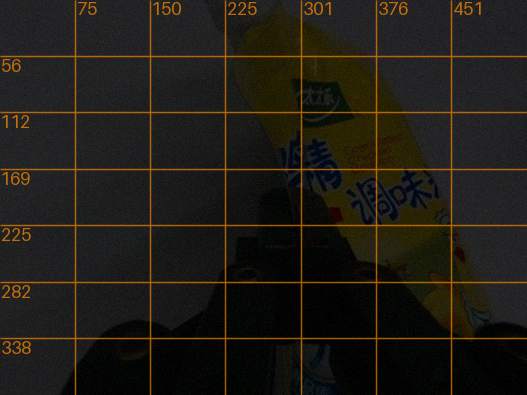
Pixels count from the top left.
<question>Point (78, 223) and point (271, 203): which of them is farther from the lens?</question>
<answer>Ranking point (78, 223) and point (271, 203) by depth, the farther comes out as point (78, 223).</answer>
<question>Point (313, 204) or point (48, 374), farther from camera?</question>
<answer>Of the pair point (313, 204) and point (48, 374), the one farther out is point (48, 374).</answer>
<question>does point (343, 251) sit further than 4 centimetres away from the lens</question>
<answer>Yes</answer>
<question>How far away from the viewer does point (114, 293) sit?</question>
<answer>By my estimate, point (114, 293) is 14.5 centimetres from the camera.</answer>
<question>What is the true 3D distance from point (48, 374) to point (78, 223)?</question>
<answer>The Euclidean distance from point (48, 374) to point (78, 223) measures 6.0 centimetres.</answer>
